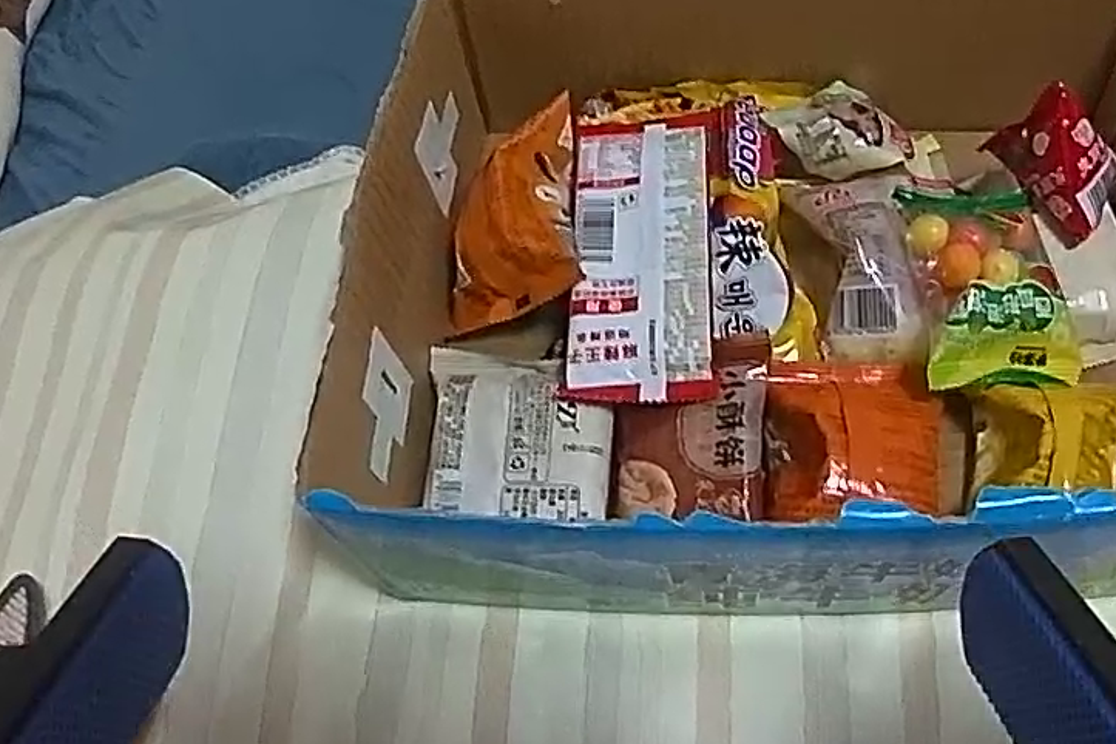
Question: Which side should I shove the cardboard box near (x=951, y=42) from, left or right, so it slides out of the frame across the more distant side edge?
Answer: right

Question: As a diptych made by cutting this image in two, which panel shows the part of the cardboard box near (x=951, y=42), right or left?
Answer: right

